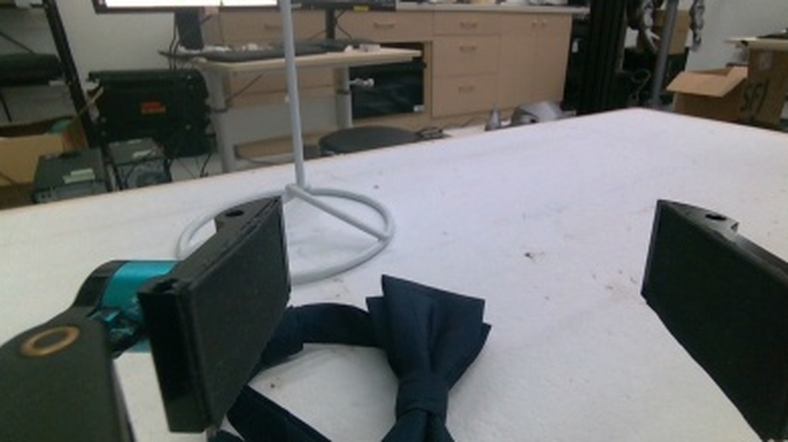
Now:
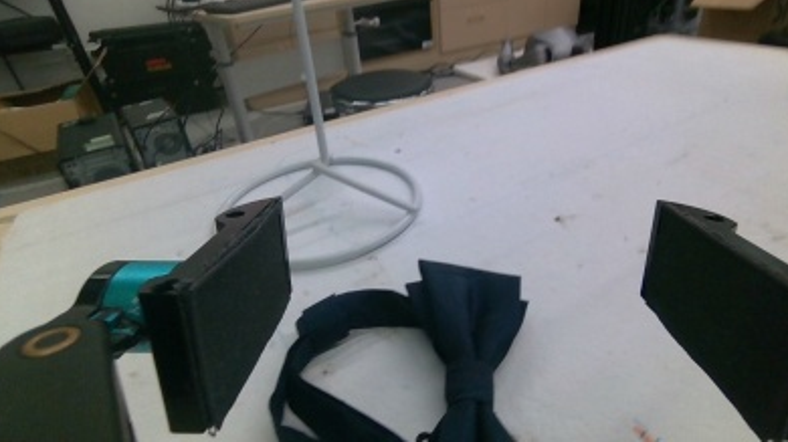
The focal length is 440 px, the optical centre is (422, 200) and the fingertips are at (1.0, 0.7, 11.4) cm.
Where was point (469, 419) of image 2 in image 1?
[417, 430]
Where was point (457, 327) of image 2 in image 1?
[415, 341]
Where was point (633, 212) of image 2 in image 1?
[602, 253]
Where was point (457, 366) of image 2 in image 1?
[411, 377]
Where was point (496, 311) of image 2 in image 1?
[456, 329]
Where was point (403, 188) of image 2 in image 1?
[377, 218]
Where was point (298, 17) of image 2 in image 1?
[289, 63]
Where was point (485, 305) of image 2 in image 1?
[446, 323]
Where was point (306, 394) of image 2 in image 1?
[249, 403]
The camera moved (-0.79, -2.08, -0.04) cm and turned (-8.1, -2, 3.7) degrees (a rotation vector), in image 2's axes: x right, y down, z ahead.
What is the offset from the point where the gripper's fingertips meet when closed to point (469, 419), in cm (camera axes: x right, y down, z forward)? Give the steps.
Match in image 1: (417, 430)
Lens distortion: small
With the camera's turn undone = (417, 430) rotated by (8.1, 2, -3.7) degrees = (444, 355)
Parallax in y = 355 − 419 = -64 px
Pixels from centre = 355 − 200 = 155 px
Depth = (focal length × move down − pixels from centre × move ahead) / parallax = (440 × (-2.08) − 155 × (-0.04)) / (-64) = (-915.2 − (-6.2)) / (-64) = -909 / (-64) = 14.2 cm
Right of the camera = (x − centre x) × depth / focal length = (469 − 422) × 14.2 / 440 = 1.5 cm
Down from the camera = (y − centre y) × depth / focal length = (419 − 200) × 14.2 / 440 = 7.1 cm
Offset = (right, down, depth) − fingertips = (1.5, 7.1, 14.2) − (1.0, 0.7, 11.4) = (0.5, 6.4, 2.8) cm
If I closed now, would that point be between the fingertips? no
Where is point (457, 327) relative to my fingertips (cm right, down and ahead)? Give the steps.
Match in image 1: (415, 341)
Lens distortion: small
With the camera's turn undone = (415, 341) rotated by (8.1, 2, -3.7) degrees = (437, 275)
Parallax in y = 275 − 327 = -52 px
Pixels from centre = 275 − 200 = 75 px
Depth = (focal length × move down − pixels from centre × move ahead) / parallax = (440 × (-2.08) − 75 × (-0.04)) / (-52) = (-915.2 − (-3)) / (-52) = -912.2 / (-52) = 17.5 cm
Right of the camera = (x − centre x) × depth / focal length = (457 − 422) × 17.5 / 440 = 1.4 cm
Down from the camera = (y − centre y) × depth / focal length = (327 − 200) × 17.5 / 440 = 5.1 cm
Offset = (right, down, depth) − fingertips = (1.4, 5.1, 17.5) − (1.0, 0.7, 11.4) = (0.4, 4.4, 6.1) cm
If I closed now, would that point be between the fingertips? no
